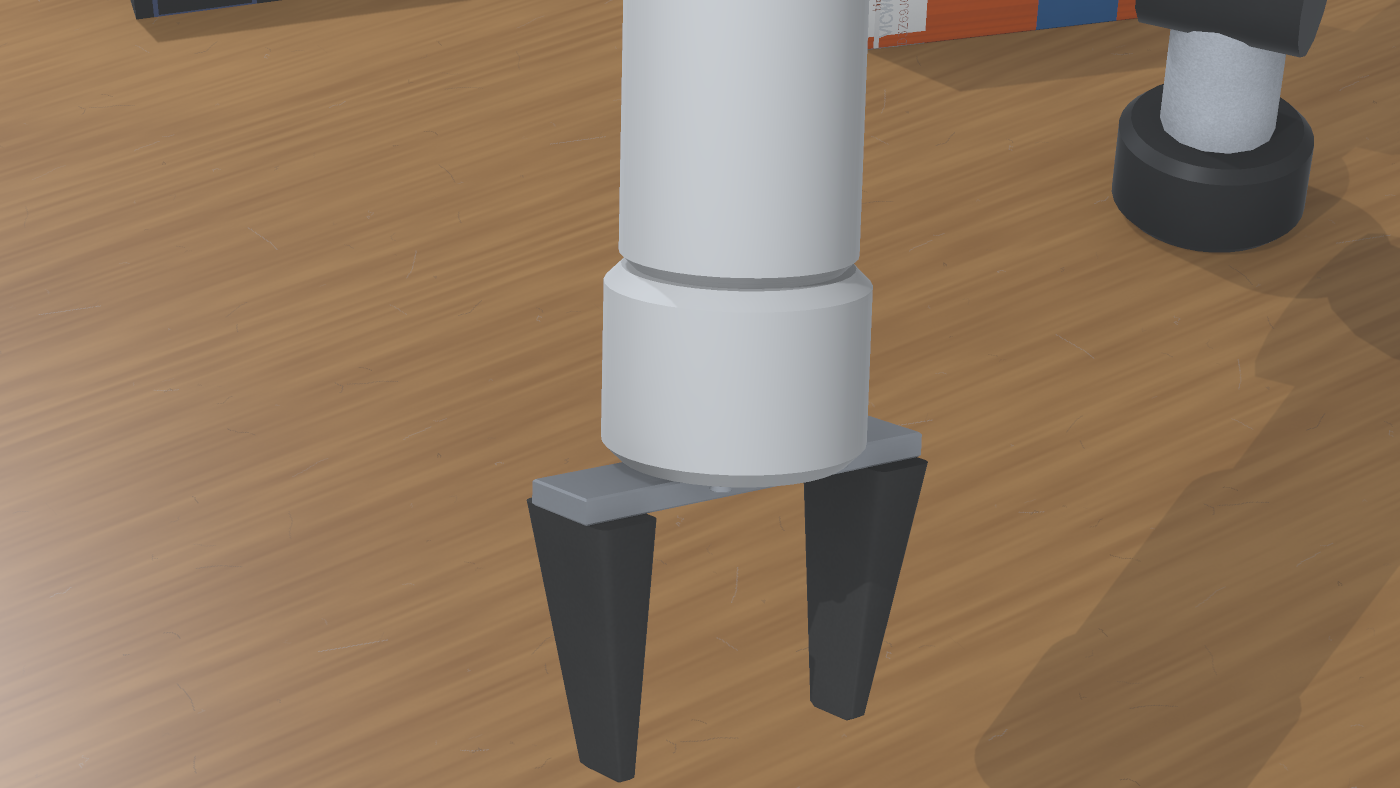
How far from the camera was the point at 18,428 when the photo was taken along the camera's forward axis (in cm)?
103.3

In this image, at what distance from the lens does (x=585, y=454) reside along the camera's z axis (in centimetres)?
102.7

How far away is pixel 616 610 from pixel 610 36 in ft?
1.910

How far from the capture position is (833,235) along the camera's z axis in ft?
2.241

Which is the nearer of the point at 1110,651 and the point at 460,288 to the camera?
the point at 1110,651

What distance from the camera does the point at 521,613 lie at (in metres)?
0.964

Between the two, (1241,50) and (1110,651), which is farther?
(1241,50)

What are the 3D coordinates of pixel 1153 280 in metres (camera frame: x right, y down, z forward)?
(0.158, -0.040, 1.110)

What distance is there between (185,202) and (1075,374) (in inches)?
12.81

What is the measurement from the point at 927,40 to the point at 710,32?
58.0 cm

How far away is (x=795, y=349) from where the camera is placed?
2.230 ft

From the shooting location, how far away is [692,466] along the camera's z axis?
0.685 metres

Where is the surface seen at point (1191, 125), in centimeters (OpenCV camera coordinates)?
(17.2, -9.4, 110.9)

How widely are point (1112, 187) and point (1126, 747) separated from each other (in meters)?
0.287

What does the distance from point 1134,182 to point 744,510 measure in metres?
0.213

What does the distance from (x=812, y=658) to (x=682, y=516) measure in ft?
0.829

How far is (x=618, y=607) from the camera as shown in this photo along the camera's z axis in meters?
0.685

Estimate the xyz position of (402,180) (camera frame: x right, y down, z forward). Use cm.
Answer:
(-10.8, -7.8, 115.3)

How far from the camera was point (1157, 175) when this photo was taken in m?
1.111

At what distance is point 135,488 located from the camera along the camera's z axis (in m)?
1.009
